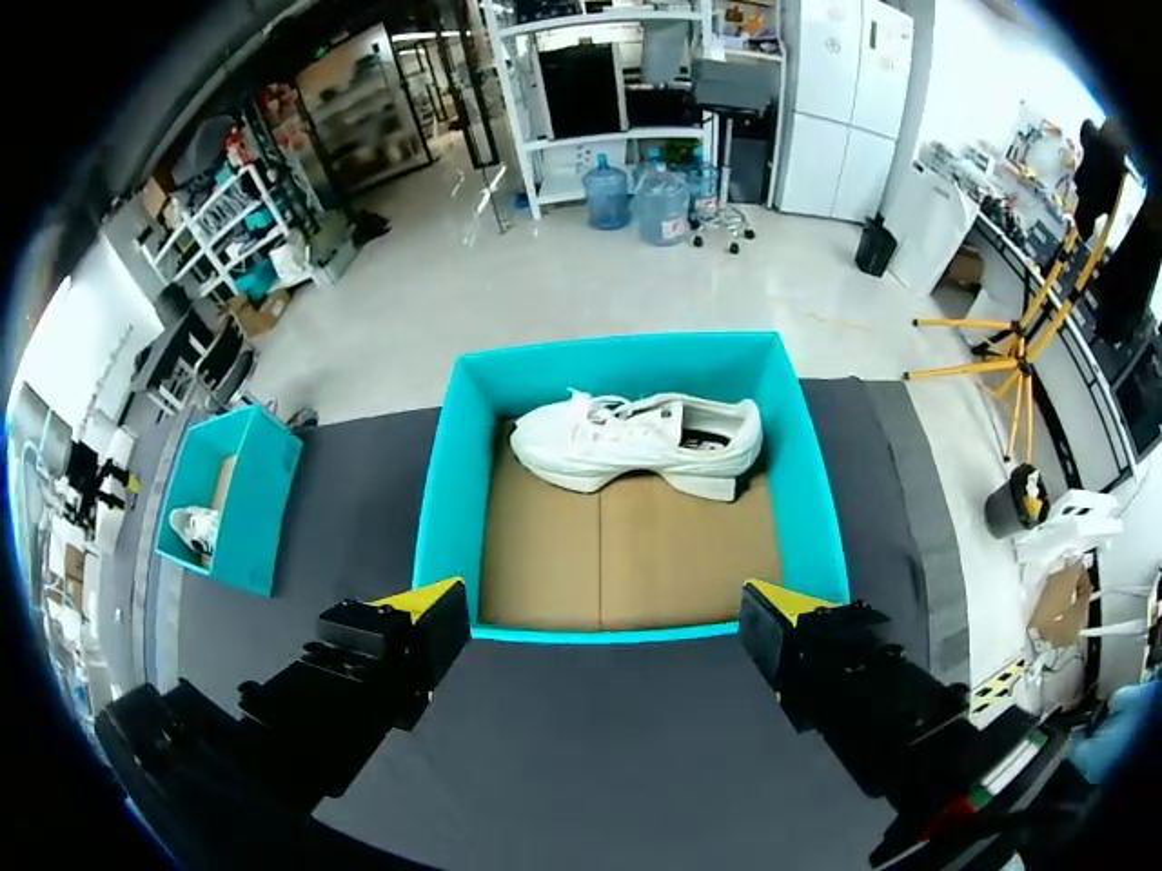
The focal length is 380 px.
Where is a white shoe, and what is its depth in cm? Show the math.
Pixel: (587, 440)
Edge pixels: (512, 437), (759, 450)
Size in pixels = √((759 − 512)² + (450 − 437)²) = 247 px
Actual size ≈ 27.7 cm
Depth = focal length × actual size ÷ size in pixels = 380 × 27.7 ÷ 247 = 42.6 cm
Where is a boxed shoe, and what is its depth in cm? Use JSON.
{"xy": [636, 561], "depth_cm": 41.6}
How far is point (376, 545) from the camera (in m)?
0.46
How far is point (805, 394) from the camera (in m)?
0.51
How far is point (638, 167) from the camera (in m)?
1.94
